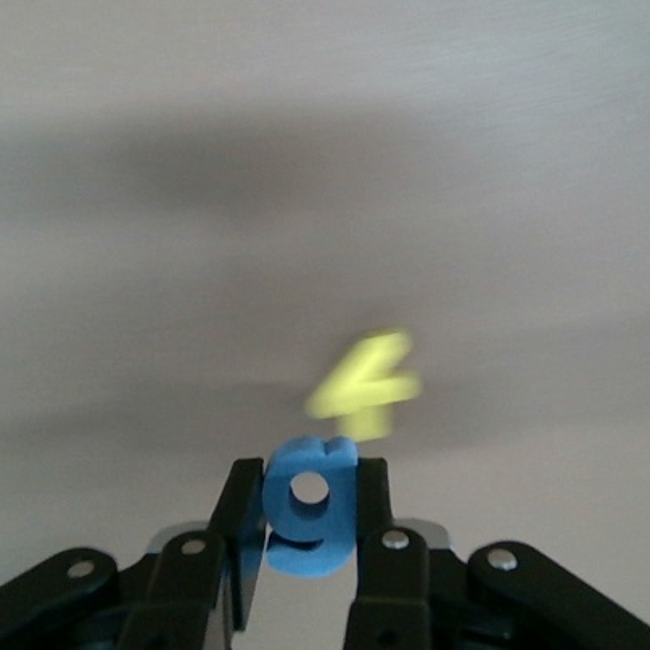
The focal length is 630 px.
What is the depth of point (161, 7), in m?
0.180
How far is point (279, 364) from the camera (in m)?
0.204
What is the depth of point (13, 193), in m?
0.192
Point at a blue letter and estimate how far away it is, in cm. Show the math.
Position in the image: (308, 506)
Opposite edges: (310, 438), (310, 576)
Size in pixels = 576 − 438 = 138 px
Physical size ≈ 3.3 cm
Depth = focal length × physical size / size in pixels = 630 × 3.3 / 138 = 15.1 cm
